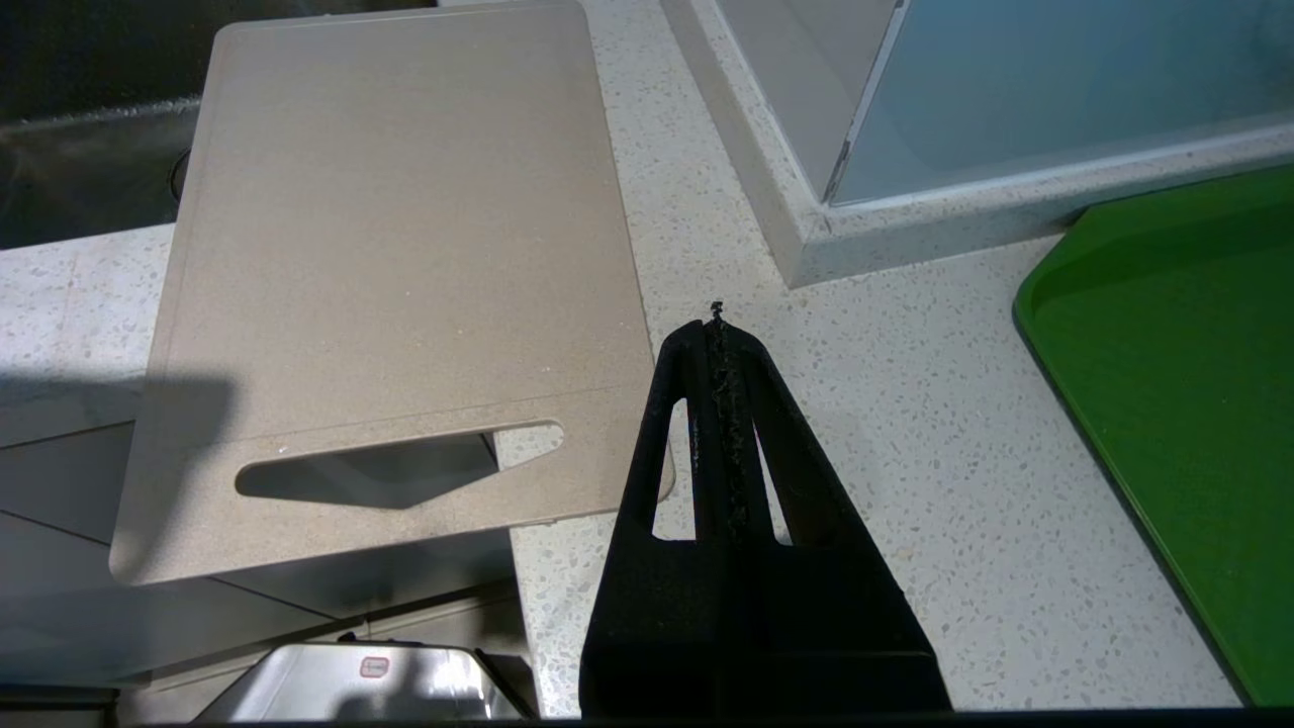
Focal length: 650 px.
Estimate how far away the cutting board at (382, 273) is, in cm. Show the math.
Real size ≈ 24.9 cm
Endpoints: (160, 308), (626, 235)
Size in the image = sqrt((626 - 160)^2 + (308 - 235)^2) = 472 px
Depth = focal length * real size / size in the image = 650 * 24.9 / 472 = 34.3 cm
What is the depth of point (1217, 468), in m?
0.31
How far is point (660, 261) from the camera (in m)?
0.36
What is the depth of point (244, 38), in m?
0.44
